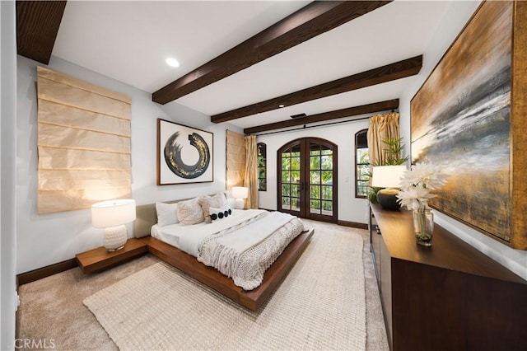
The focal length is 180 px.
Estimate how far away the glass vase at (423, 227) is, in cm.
111.7
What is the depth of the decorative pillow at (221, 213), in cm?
287.2
